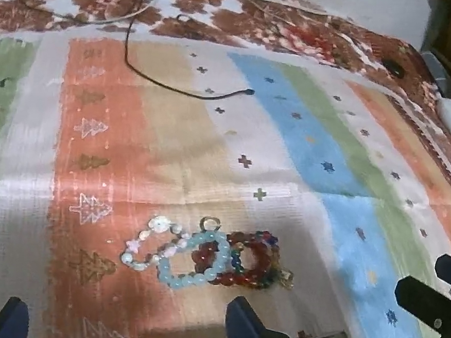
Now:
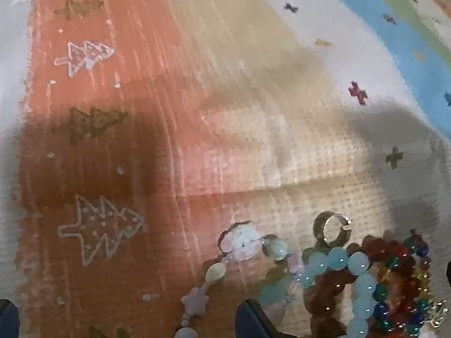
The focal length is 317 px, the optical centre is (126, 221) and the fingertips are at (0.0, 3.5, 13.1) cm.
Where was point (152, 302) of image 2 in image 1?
[111, 243]
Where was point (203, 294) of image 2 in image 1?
[137, 243]
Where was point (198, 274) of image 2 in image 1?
[136, 235]
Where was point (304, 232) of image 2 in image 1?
[194, 225]
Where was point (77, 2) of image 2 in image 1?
[90, 92]
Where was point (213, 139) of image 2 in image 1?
[151, 178]
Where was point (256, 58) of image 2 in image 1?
[185, 140]
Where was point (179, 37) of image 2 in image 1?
[145, 125]
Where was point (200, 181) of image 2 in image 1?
[141, 196]
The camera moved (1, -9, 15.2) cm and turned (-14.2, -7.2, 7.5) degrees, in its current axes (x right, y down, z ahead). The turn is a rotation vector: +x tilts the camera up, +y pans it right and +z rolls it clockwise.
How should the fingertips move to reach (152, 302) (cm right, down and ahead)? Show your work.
In image 1: (111, 243)
Lens distortion: small
With the camera's turn undone = (111, 243) rotated by (14.2, 7.2, -7.5) degrees = (149, 163)
Parallax in y = 163 - 302 = -139 px
Pixels from centre = 163 - 221 = -58 px
Depth = (focal length × move down - pixels from centre × move ahead) / parallax = (317 × (-9) - (-58) × 15.2) / (-139) = (-2853 - (-881.6)) / (-139) = -1971.4 / (-139) = 14.2 cm
Right of the camera = (x - centre x) × depth / focal length = (152 - 126) × 14.2 / 317 = 1.2 cm
Down from the camera = (y - centre y) × depth / focal length = (302 - 221) × 14.2 / 317 = 3.6 cm
Offset = (right, down, depth) - fingertips = (1.2, 3.6, 14.2) - (0.0, 3.5, 13.1) = (1.2, 0.1, 1.1) cm
Between the fingers? maybe
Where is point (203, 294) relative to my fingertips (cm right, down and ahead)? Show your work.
In image 1: (137, 243)
Lens distortion: small
With the camera's turn undone = (137, 243) rotated by (14.2, 7.2, -7.5) degrees = (175, 159)
Parallax in y = 159 - 294 = -135 px
Pixels from centre = 159 - 221 = -62 px
Depth = (focal length × move down - pixels from centre × move ahead) / parallax = (317 × (-9) - (-62) × 15.2) / (-135) = (-2853 - (-942.4)) / (-135) = -1910.6 / (-135) = 14.2 cm
Right of the camera ≈ 3.6 cm
Down from the camera ≈ 3.4 cm
Offset = (right, down, depth) - fingertips = (3.6, 3.4, 14.2) - (0.0, 3.5, 13.1) = (3.6, -0.1, 1.1) cm
Between the fingers? maybe
